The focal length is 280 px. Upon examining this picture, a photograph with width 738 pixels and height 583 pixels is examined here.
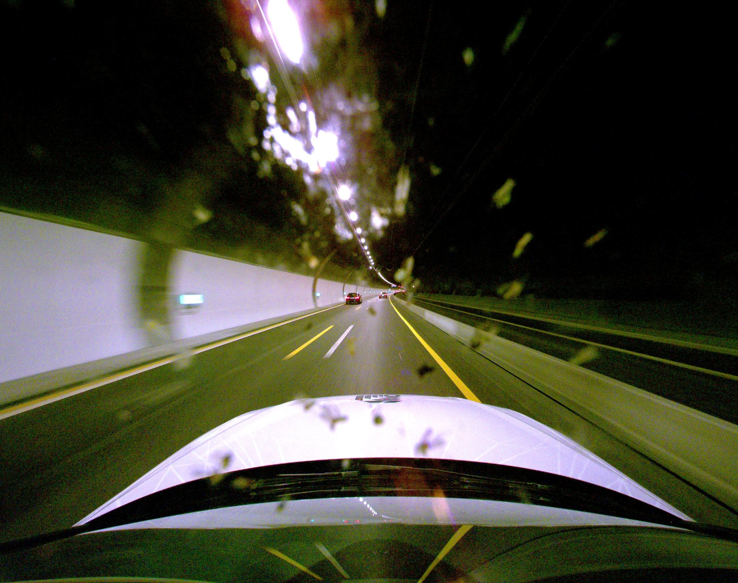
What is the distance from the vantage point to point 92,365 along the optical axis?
226 inches

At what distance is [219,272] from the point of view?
11786mm

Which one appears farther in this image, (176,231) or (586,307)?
(586,307)

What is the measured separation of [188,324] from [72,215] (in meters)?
4.76

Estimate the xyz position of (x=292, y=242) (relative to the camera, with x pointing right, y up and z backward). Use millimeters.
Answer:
(-5278, 2991, -17826)

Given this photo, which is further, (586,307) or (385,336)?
(586,307)

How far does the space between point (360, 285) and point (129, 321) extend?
217ft

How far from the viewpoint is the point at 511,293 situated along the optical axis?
20.9 m

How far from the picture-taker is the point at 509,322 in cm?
1314

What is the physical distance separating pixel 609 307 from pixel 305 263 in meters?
19.5

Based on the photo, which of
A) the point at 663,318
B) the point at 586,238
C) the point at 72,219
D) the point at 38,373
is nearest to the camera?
the point at 38,373

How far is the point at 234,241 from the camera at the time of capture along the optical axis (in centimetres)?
1208

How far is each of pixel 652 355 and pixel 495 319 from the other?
8.42 metres

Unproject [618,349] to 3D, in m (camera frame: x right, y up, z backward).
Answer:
(6.11, -1.49, -6.91)

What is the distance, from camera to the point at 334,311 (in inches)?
883

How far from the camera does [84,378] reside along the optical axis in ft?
16.0

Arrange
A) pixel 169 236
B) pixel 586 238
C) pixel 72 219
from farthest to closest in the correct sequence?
pixel 586 238
pixel 169 236
pixel 72 219

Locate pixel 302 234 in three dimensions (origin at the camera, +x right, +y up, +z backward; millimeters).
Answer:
(-4758, 3606, -18274)

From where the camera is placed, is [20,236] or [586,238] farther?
[586,238]

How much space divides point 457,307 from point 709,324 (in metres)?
18.4

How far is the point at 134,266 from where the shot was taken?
7.74 meters

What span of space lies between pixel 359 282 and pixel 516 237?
5286 centimetres

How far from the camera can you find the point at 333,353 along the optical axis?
22.5 feet
